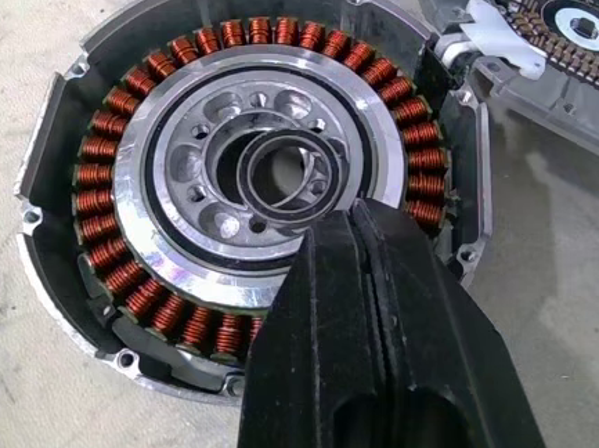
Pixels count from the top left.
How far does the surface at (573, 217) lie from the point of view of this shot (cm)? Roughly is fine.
13cm.
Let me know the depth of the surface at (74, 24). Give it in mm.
152mm.
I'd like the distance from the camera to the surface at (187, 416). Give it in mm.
117mm.
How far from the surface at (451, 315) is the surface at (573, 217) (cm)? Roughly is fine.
8cm.
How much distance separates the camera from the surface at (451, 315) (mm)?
67mm.
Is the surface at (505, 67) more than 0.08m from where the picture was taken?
Yes.
